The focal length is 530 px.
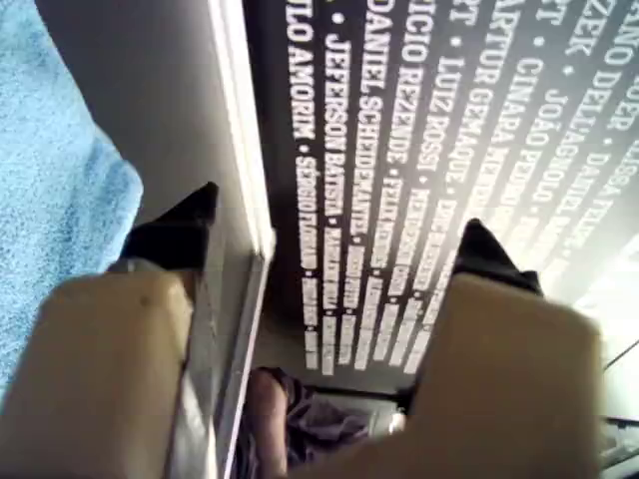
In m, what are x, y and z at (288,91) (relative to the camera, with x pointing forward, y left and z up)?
(0.667, 0.010, 0.199)

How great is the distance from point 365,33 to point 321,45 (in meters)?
0.052

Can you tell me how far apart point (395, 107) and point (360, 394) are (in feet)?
3.751

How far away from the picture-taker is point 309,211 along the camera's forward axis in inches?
34.69

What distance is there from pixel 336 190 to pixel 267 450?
64.4cm

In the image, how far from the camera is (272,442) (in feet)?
3.838

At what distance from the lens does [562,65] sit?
0.587 meters

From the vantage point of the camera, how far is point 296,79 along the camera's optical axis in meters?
0.649

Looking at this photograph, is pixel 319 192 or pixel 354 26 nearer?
pixel 354 26

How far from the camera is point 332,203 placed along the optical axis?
85.2 cm

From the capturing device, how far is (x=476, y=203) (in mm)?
801

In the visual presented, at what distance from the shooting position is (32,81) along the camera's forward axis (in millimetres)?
207

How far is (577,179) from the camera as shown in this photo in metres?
0.730

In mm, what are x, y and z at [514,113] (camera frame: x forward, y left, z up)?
(650, -272, 167)

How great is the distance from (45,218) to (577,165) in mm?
694

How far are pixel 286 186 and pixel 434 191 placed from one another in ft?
0.749

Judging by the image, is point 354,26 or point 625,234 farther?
point 625,234

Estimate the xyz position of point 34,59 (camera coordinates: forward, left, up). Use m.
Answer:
(0.207, 0.104, 0.075)

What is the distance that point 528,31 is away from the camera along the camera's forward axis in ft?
1.832

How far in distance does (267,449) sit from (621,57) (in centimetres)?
97.4
